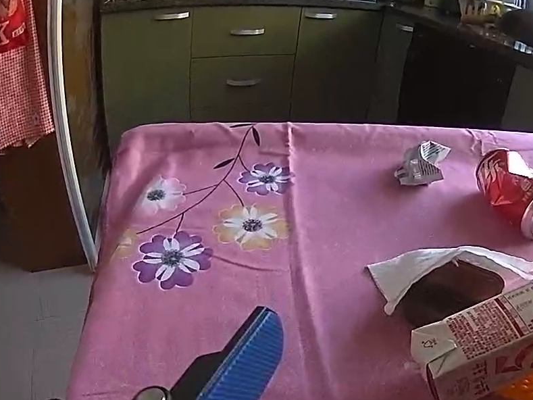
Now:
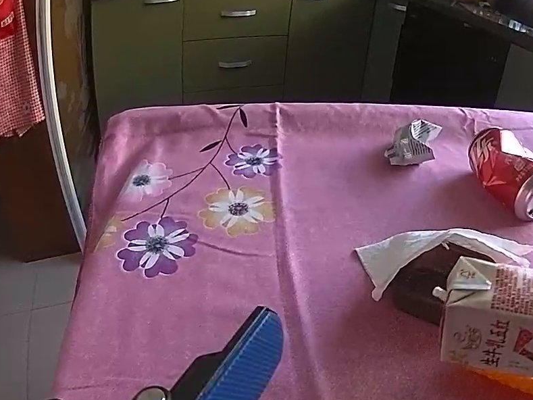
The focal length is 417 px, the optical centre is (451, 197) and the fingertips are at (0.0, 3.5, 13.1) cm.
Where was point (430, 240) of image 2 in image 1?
[440, 257]
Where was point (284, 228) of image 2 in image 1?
[297, 244]
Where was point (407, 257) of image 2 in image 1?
[417, 274]
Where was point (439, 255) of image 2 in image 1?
[449, 272]
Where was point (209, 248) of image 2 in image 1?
[224, 263]
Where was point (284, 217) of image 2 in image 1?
[297, 234]
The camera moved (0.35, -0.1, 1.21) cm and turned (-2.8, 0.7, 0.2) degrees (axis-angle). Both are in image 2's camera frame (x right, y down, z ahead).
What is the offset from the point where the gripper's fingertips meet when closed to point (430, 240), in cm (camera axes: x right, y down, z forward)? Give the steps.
Same point in image 1: (440, 257)
Lens distortion: small
Without the rotation = (440, 257) rotated by (2.8, -0.7, -0.2) degrees = (435, 236)
Shift in x = 435 - 430 = 5 px, too small to triangulate
Depth ≈ 27.4 cm
Right of the camera = (x - centre x) · depth / focal length = (430 - 451) · 27.4 / 417 = -1.4 cm
Down from the camera = (y - centre y) · depth / focal length = (240 - 197) · 27.4 / 417 = 2.8 cm
From the fingertips = (right, down, depth) - fingertips = (-1.4, 2.8, 27.4) - (0.0, 3.5, 13.1) = (-1.4, -0.7, 14.3) cm
Is that point where the fingertips would close? no
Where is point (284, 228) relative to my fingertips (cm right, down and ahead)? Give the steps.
Same point in image 1: (297, 244)
Lens distortion: small
Without the rotation = (297, 244) rotated by (2.8, -0.7, -0.2) degrees = (292, 224)
Shift in x = 292 - 284 = 8 px, too small to triangulate
Depth ≈ 33.3 cm
Right of the camera ≈ -14.2 cm
Down from the camera ≈ 2.7 cm
From the fingertips = (right, down, depth) - fingertips = (-14.2, 2.7, 33.3) - (0.0, 3.5, 13.1) = (-14.2, -0.8, 20.2) cm
Is that point where the fingertips would close? no
